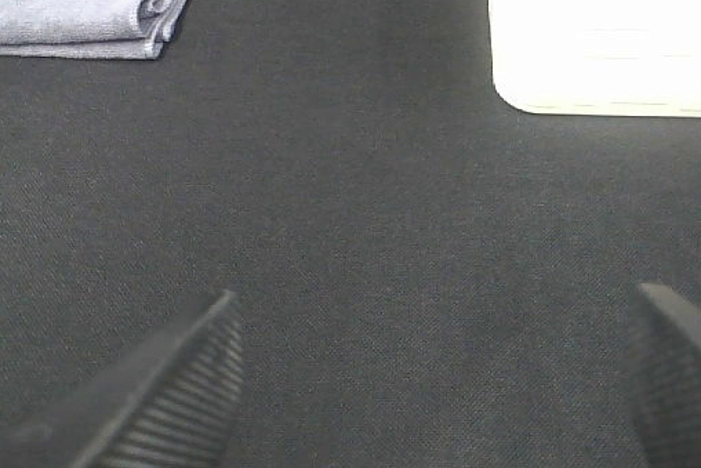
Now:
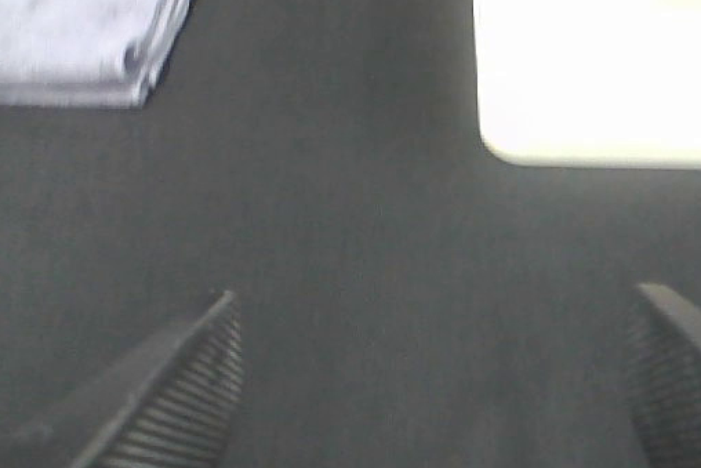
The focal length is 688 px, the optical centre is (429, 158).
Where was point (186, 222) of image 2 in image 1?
[200, 171]
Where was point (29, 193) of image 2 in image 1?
[43, 144]
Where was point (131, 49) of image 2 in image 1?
[145, 5]
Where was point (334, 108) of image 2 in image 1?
[346, 63]
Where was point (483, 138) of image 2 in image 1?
[496, 89]
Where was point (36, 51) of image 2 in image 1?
[49, 7]
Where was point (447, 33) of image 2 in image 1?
out of view
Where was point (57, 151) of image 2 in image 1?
[70, 104]
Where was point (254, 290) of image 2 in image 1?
[267, 235]
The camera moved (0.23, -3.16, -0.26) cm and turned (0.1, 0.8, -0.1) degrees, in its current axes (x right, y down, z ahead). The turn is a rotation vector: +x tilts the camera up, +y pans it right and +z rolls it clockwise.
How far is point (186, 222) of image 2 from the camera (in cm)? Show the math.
Match in image 1: (200, 171)
Lens distortion: small
Corrected for the turn = (200, 171) rotated by (-0.1, -0.8, 0.1) degrees = (189, 172)
Disparity in y = 172 − 222 = -50 px
Pixels from centre = 172 − 158 = 14 px
Depth = (focal length × move down − pixels from centre × move ahead) ÷ disparity = (688 × (-3.16) − 14 × (-0.26)) ÷ (-50) = (-2174.08 − (-3.64)) ÷ (-50) = -2170.44 ÷ (-50) = 43.4 cm
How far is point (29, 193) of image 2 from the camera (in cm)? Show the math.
Match in image 1: (43, 144)
Lens distortion: small
Corrected for the turn = (43, 144) rotated by (-0.1, -0.8, 0.1) degrees = (30, 144)
Disparity in y = 144 − 193 = -49 px
Pixels from centre = 144 − 158 = -14 px
Depth = (focal length × move down − pixels from centre × move ahead) ÷ disparity = (688 × (-3.16) − (-14) × (-0.26)) ÷ (-49) = (-2174.08 − 3.64) ÷ (-49) = -2177.72 ÷ (-49) = 44.4 cm
